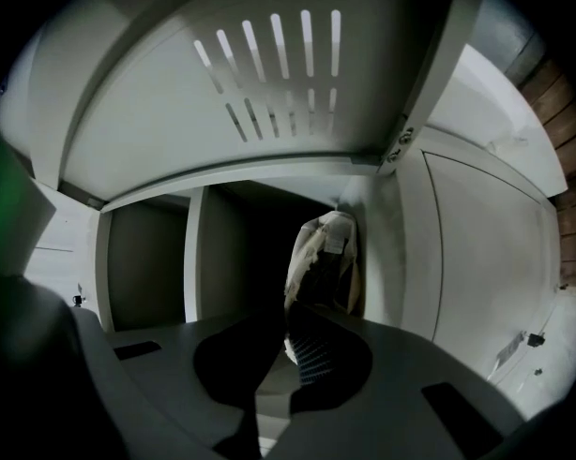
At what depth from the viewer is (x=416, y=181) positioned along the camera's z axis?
2.83 inches

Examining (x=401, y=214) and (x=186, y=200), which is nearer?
(x=401, y=214)

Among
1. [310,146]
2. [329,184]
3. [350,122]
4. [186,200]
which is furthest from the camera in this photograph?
[186,200]

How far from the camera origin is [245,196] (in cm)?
26.8

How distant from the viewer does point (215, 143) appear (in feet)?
0.28

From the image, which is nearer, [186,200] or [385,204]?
[385,204]

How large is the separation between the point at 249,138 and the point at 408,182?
10.7 centimetres

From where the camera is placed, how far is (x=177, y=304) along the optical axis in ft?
1.09

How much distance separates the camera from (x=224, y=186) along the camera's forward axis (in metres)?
0.22

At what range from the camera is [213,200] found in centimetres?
20.3

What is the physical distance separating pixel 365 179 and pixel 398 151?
0.08 metres

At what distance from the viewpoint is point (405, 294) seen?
64mm

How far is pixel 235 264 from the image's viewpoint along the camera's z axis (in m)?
0.27

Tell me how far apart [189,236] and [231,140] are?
13.0 cm

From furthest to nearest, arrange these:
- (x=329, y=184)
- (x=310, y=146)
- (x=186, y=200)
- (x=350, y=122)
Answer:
(x=186, y=200), (x=329, y=184), (x=310, y=146), (x=350, y=122)

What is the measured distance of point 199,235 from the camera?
6.19 inches

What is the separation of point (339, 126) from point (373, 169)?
3.5 cm

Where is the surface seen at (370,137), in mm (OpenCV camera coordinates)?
(51, -59, 73)

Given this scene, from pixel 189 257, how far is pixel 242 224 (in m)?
0.17

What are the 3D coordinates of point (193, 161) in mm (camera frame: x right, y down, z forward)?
(-78, -57, 99)

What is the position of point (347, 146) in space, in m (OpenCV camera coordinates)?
(0.040, -0.056, 0.084)

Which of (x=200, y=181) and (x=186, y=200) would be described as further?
(x=186, y=200)

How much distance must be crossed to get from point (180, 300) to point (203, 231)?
356 millimetres
